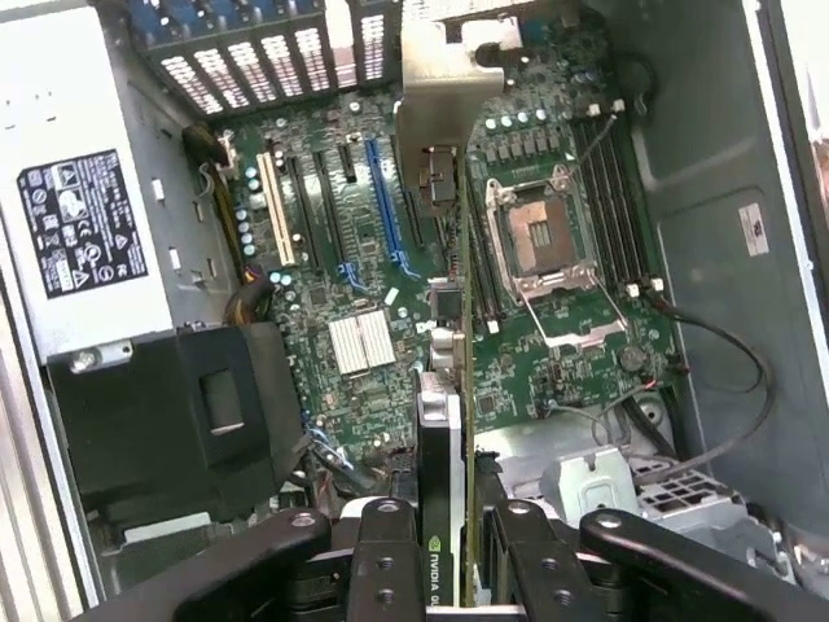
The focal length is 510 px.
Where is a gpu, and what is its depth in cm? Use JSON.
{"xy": [441, 429], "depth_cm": 13.3}
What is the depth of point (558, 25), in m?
0.403
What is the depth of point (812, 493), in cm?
31.3
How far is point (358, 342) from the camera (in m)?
0.394
